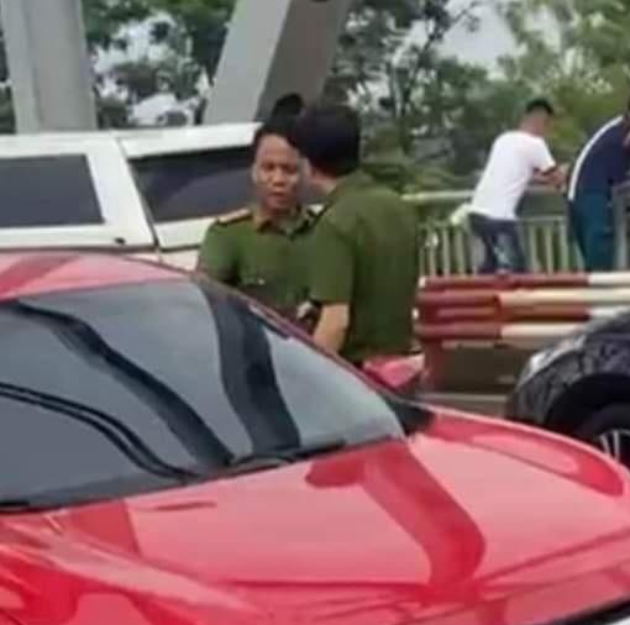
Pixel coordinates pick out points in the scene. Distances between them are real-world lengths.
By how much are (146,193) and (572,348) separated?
4995mm

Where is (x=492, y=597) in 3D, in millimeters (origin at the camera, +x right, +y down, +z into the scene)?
(370, 594, 4931)

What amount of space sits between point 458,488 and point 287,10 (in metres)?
13.1

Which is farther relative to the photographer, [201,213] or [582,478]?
[201,213]

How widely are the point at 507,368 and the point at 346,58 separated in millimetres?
24467

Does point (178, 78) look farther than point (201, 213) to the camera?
Yes

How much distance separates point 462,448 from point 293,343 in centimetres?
69

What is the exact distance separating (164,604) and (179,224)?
8.89m

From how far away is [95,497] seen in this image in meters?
5.46

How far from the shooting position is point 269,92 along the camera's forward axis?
61.8ft

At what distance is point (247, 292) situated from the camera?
26.3 ft

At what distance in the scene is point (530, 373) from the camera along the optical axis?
9.48m

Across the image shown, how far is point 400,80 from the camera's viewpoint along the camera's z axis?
37848 millimetres

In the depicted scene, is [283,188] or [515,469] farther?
[283,188]

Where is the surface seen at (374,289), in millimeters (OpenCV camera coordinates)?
(191, -73, 7560)

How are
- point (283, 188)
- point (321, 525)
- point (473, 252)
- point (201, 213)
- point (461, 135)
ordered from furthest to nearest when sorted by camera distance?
point (461, 135), point (473, 252), point (201, 213), point (283, 188), point (321, 525)

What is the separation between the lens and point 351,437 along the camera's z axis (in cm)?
601

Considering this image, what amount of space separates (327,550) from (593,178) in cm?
1050

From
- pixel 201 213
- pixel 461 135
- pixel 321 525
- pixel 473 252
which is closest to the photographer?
pixel 321 525

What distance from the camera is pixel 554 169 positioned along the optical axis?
16.5 meters

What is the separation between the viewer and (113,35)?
37389 mm

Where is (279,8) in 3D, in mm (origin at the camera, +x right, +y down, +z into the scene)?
(-269, -2341, 18422)

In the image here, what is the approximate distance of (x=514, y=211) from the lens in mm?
16429
